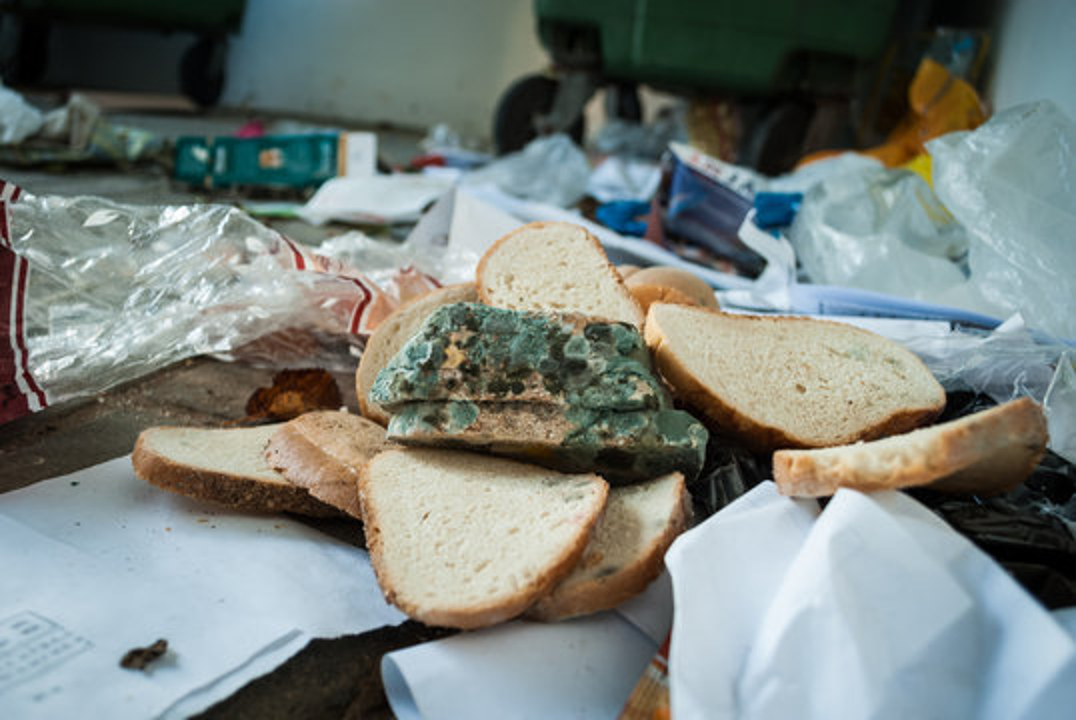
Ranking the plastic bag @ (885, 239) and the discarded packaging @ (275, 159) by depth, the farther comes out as the discarded packaging.
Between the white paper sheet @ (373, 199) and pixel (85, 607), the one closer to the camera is pixel (85, 607).
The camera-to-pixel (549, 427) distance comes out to 18.1 in.
